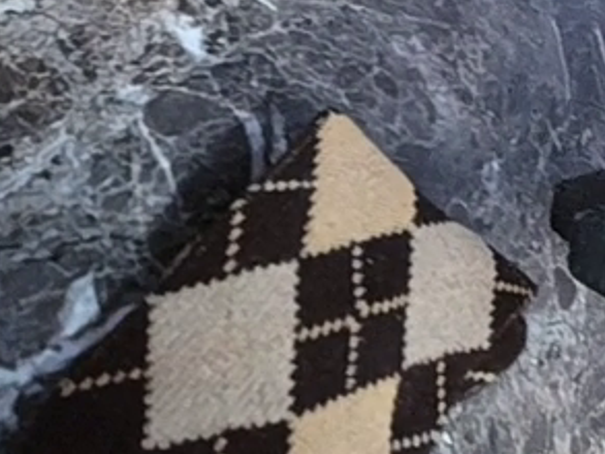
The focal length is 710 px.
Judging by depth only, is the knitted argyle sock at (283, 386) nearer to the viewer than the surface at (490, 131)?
yes
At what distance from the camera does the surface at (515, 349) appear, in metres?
Close to 0.196 metres.
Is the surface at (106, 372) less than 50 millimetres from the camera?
no
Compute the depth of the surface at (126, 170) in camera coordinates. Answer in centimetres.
It's 15.2 centimetres away.
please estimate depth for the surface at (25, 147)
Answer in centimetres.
Around 13.8 centimetres.
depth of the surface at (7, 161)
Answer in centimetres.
13.4 centimetres from the camera.
